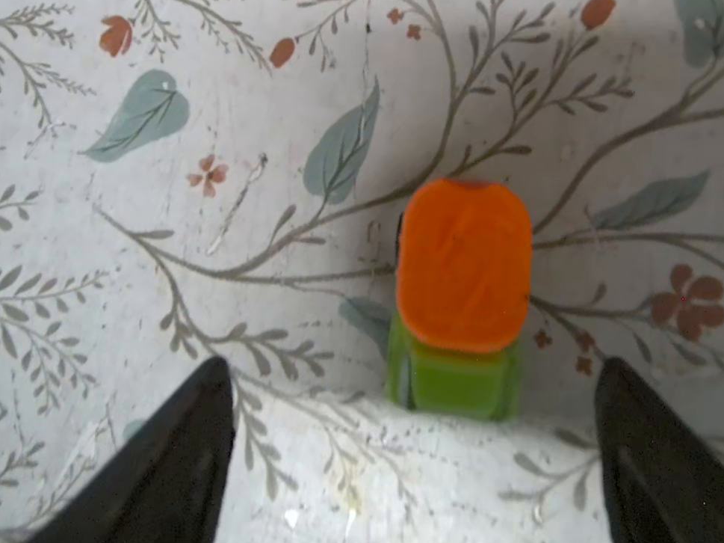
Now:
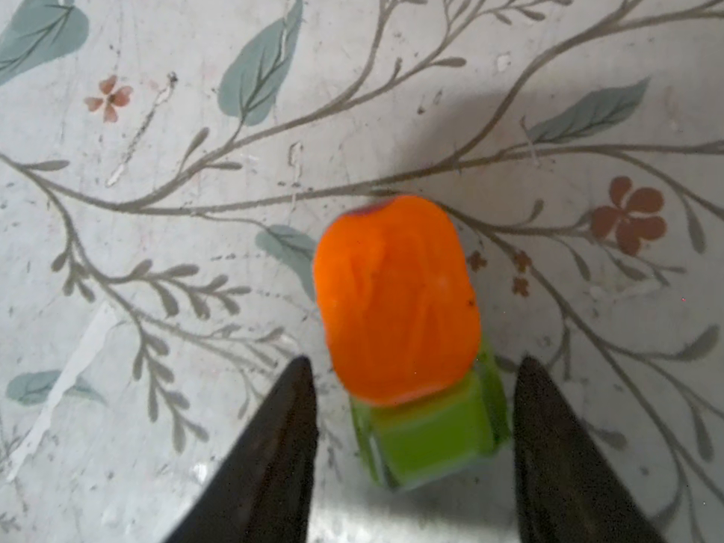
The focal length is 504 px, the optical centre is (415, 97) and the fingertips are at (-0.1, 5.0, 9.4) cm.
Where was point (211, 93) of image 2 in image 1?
[298, 173]
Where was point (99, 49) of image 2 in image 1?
[199, 130]
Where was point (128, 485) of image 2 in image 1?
[228, 526]
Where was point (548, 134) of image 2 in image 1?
[610, 221]
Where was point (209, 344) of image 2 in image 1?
[298, 403]
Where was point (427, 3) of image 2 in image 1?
[495, 93]
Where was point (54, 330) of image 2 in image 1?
[163, 382]
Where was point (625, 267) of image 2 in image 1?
[685, 352]
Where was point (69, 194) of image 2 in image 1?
[174, 260]
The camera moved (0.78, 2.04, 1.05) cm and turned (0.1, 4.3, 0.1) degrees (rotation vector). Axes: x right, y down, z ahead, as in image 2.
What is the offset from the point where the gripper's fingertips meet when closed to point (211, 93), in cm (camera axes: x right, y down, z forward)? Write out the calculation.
Same point in image 1: (298, 173)
Lens distortion: small
With the camera's turn undone = (298, 173) rotated by (-0.1, -4.3, -0.1) degrees = (257, 176)
Parallax in y = 176 − 93 = 83 px
Pixels from centre = 176 − 97 = 79 px
Depth = (focal length × move down − pixels from centre × move ahead) ÷ parallax = (504 × 2.04 − 79 × 1.05) ÷ 83 = (1028.16 − 82.95) ÷ 83 = 945.21 ÷ 83 = 11.4 cm
Right of the camera = (x − centre x) × depth ÷ focal length = (211 − 415) × 11.4 ÷ 504 = -4.6 cm
Down from the camera = (y − centre y) × depth ÷ focal length = (93 − 97) × 11.4 ÷ 504 = -0.1 cm
Offset = (right, down, depth) − fingertips = (-4.6, -0.1, 11.4) − (-0.1, 5.0, 9.4) = (-4.5, -5.1, 2.0) cm
Would closing now pinch that exact spot? no
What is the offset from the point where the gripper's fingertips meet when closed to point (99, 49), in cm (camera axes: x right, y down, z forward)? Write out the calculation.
Same point in image 1: (199, 130)
Lens distortion: small
With the camera's turn undone = (199, 130) rotated by (-0.1, -4.3, -0.1) degrees = (153, 133)
Parallax in y = 133 − 49 = 84 px
Pixels from centre = 133 − 97 = 36 px
Depth = (focal length × move down − pixels from centre × move ahead) ÷ parallax = (504 × 2.04 − 36 × 1.05) ÷ 84 = (1028.16 − 37.8) ÷ 84 = 990.36 ÷ 84 = 11.8 cm
Right of the camera = (x − centre x) × depth ÷ focal length = (99 − 415) × 11.8 ÷ 504 = -7.4 cm
Down from the camera = (y − centre y) × depth ÷ focal length = (49 − 97) × 11.8 ÷ 504 = -1.1 cm
Offset = (right, down, depth) − fingertips = (-7.4, -1.1, 11.8) − (-0.1, 5.0, 9.4) = (-7.3, -6.1, 2.4) cm
Would closing now pinch that exact spot? no
